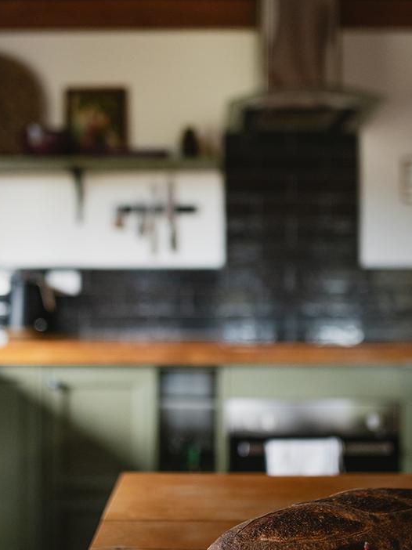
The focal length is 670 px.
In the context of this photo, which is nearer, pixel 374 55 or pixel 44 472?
pixel 44 472

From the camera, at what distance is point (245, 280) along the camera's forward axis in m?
3.42

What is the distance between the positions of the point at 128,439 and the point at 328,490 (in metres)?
1.61

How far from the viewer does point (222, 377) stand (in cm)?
267

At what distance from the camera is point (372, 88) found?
3510 mm

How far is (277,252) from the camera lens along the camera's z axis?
3423 mm

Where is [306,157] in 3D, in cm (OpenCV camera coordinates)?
(51, -59, 344)

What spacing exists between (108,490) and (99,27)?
2.28m

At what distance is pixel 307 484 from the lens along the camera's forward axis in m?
1.22

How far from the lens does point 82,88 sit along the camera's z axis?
3463 mm

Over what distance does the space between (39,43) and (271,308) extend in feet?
5.87

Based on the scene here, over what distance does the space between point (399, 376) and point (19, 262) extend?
1.93 m

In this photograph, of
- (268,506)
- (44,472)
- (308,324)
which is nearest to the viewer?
(268,506)

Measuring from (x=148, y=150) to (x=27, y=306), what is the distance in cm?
93

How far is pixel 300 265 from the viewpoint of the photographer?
3426 millimetres

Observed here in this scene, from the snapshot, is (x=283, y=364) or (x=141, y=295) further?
(x=141, y=295)

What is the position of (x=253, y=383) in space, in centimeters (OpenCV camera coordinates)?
(19, 43, 267)

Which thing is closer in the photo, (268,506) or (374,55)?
(268,506)

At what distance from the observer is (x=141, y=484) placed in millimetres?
1224

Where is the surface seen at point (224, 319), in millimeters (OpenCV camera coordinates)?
(93, 225, 3413)

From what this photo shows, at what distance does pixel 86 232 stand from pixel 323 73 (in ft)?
4.52

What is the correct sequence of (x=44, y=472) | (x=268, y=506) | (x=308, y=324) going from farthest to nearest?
(x=308, y=324), (x=44, y=472), (x=268, y=506)

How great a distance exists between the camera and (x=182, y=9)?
3.51 m
